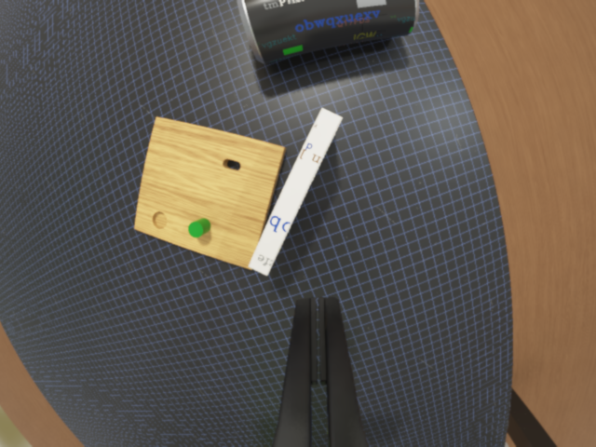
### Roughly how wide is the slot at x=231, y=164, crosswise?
0.8 cm

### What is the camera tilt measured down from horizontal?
79 deg

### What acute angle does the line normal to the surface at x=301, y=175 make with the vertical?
0 deg

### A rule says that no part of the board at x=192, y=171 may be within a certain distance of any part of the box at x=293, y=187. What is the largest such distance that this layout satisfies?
0.6 cm

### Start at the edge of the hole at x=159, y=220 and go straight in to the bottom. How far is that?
0.5 cm

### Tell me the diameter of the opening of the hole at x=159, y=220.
1.6 cm

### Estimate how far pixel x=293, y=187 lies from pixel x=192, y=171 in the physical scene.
11.0 cm

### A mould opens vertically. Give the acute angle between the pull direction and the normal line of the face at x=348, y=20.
53 deg

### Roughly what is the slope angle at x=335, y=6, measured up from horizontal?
32 deg

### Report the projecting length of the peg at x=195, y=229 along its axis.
1.7 cm

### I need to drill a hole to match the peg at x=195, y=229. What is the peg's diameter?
1.3 cm

